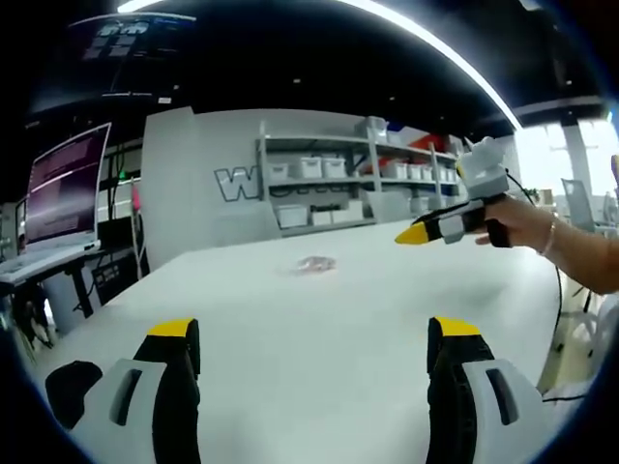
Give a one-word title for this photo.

Workshop

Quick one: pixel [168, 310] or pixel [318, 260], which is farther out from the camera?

pixel [318, 260]

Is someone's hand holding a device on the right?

Yes, a hand is gripping one.

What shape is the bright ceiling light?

It is a long, thin curve in this view.

